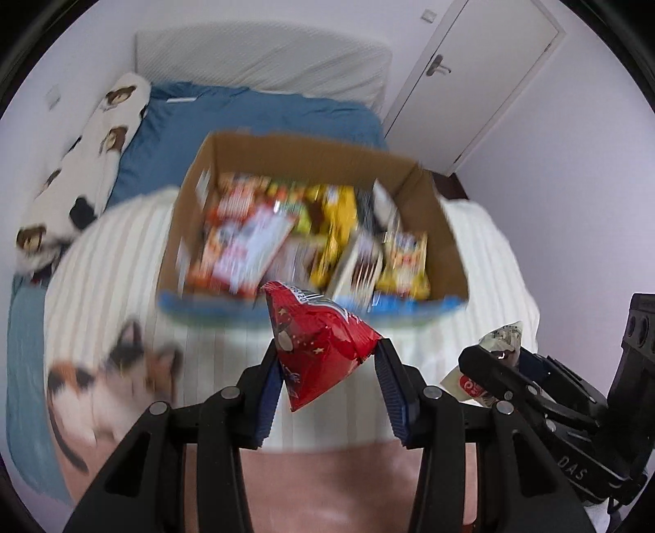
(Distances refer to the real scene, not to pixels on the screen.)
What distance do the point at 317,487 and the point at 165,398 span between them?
0.666ft

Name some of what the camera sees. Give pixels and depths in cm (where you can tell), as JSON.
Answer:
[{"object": "red snack packet", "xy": [319, 345], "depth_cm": 10.0}, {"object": "white headboard", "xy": [262, 58]}, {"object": "door", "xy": [471, 74]}, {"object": "blue sheet", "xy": [254, 111], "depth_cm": 86.5}, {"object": "open cardboard box", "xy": [303, 160], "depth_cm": 31.8}, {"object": "striped cream blanket", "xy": [123, 263], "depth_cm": 25.3}]

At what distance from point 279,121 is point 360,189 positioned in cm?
75.9

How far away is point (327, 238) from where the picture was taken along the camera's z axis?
0.290 meters

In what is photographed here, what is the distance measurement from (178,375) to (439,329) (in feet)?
1.168

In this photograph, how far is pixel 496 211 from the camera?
4.950 feet

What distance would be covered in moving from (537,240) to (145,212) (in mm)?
1876

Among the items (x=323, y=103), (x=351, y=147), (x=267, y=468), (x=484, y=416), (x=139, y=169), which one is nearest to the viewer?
(x=484, y=416)

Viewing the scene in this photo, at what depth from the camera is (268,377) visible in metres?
0.090

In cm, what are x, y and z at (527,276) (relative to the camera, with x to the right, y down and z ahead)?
(133.6, -4.0, 129.7)

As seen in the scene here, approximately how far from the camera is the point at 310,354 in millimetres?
101

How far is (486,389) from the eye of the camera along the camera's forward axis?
12.9 centimetres

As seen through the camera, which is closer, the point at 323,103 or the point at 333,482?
the point at 333,482

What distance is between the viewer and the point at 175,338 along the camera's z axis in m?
0.242

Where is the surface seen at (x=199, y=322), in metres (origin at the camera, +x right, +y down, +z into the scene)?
(-0.139, 0.043, 0.246)

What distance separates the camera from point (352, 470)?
0.799 feet

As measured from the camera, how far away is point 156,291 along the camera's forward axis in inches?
7.34

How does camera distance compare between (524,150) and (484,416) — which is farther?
(524,150)
